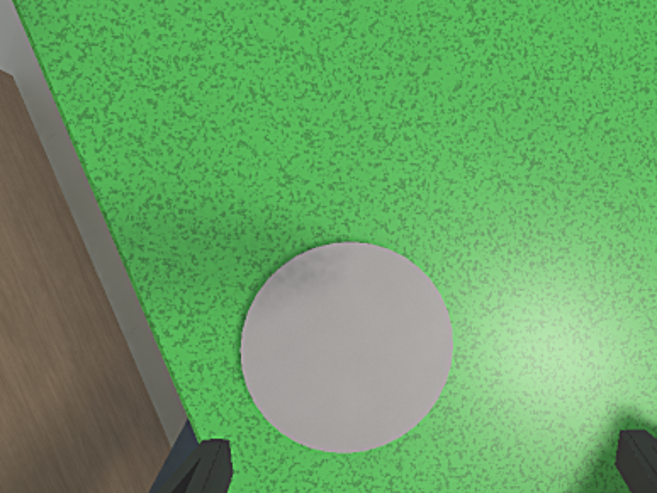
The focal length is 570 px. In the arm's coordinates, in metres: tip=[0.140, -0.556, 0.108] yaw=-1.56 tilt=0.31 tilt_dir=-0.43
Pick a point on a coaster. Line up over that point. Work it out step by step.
Coaster: at (347, 347)
Where the gripper would land: (363, 337)
Offset right in the image ≈ -0.007 m
Offset up in the image ≈ -0.004 m
Image right, in the arm's axes = (cos(yaw), sin(yaw)) = (cos(-1.56), sin(-1.56)) = (0.011, -1.000)
Image up, in the arm's axes = (-sin(yaw), cos(yaw)) = (1.000, 0.011)
Move = offset right × image right + offset up × image up = -0.007 × (0.011, -1.000) + (-0.004) × (1.000, 0.011) = (-0.004, 0.007) m
Target = tip + move = (0.140, -0.556) + (-0.004, 0.007) = (0.136, -0.549) m
Distance to move = √((-0.004)² + 0.007²) = 0.008 m
Lined up already (within 0.02 m)? 0.008 < 0.02, so yes
